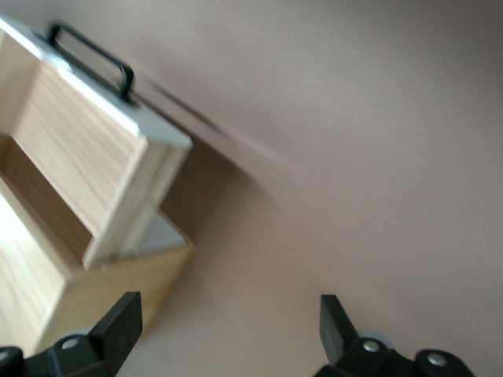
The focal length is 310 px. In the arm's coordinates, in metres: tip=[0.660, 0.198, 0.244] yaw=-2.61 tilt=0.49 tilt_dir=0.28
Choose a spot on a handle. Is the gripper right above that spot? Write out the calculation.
Handle: at (128, 75)
Going straight down, the gripper lands at: (331, 236)
Offset right in the image ≈ -0.244 m
Offset up in the image ≈ 0.215 m
Image right, in the arm's axes = (cos(yaw), sin(yaw)) = (cos(-2.61), sin(-2.61)) = (-0.862, -0.507)
Image up, in the arm's axes = (-sin(yaw), cos(yaw)) = (0.507, -0.862)
Move = offset right · image right + offset up · image up = -0.244 · (-0.862, -0.507) + 0.215 · (0.507, -0.862) = (0.319, -0.062) m
Goal = tip + move = (0.660, 0.198) + (0.319, -0.062) = (0.979, 0.136) m
Length of the move = √(0.319² + (-0.062)²) = 0.325 m
Lined up (within 0.02 m)? 0.325 ≥ 0.02, so no
